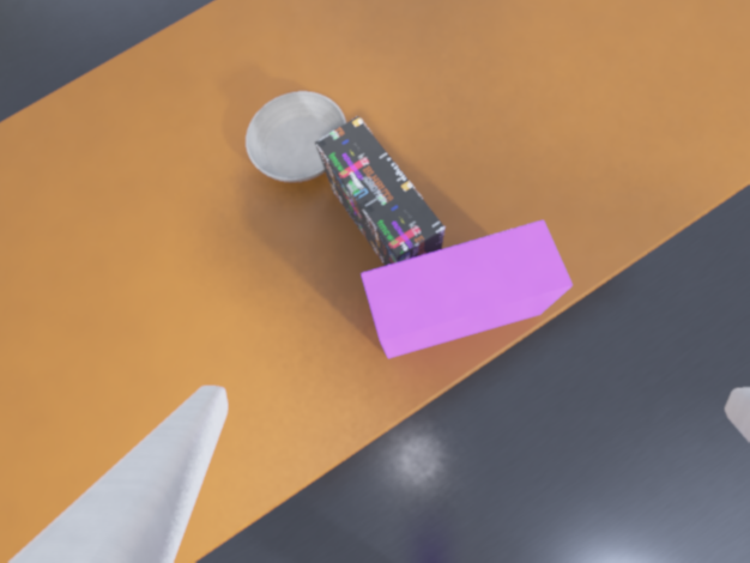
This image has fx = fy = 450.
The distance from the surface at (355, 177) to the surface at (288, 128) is 15cm.
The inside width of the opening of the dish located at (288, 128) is 10cm.
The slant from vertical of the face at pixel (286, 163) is 90°.
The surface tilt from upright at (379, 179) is 90°.
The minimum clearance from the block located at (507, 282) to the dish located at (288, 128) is 13cm.
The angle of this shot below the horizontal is 72°.
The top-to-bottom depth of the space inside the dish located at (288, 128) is 2cm.
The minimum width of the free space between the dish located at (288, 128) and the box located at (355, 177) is 1cm.
